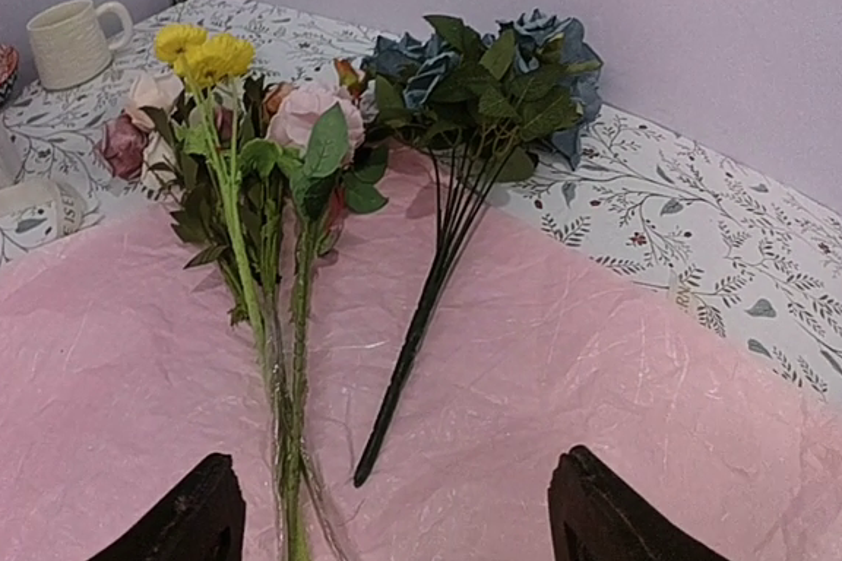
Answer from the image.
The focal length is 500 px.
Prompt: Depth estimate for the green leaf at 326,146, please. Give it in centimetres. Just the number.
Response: 32.9

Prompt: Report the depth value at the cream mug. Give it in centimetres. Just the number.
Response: 47.5

